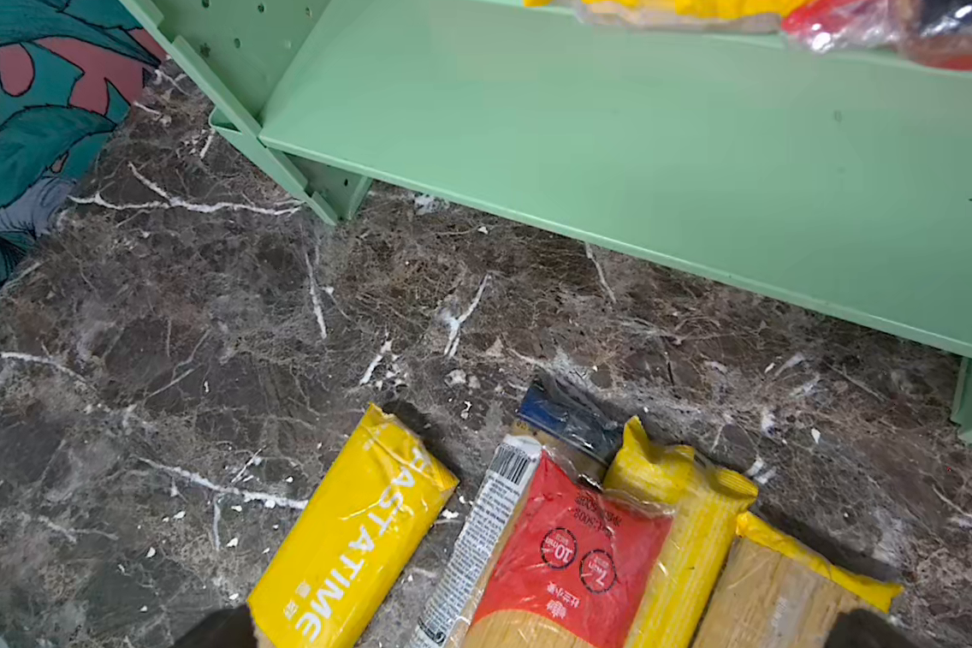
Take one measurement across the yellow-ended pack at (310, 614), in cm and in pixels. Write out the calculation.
Actual span ≈ 7.6 cm
Opposite edges: (259, 581), (355, 643)
Span in pixels = √((355 − 259)² + (643 − 581)²) = 114 px
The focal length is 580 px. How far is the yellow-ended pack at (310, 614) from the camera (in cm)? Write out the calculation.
Depth = focal length × actual span ÷ span in pixels = 580 × 7.6 ÷ 114 = 38.7 cm
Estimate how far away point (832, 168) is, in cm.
30.7
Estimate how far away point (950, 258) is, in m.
0.278
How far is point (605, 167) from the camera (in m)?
0.336
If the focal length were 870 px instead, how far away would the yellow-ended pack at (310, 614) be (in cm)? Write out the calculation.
Depth = focal length × actual span ÷ span in pixels = 870 × 7.6 ÷ 114 = 58.0 cm
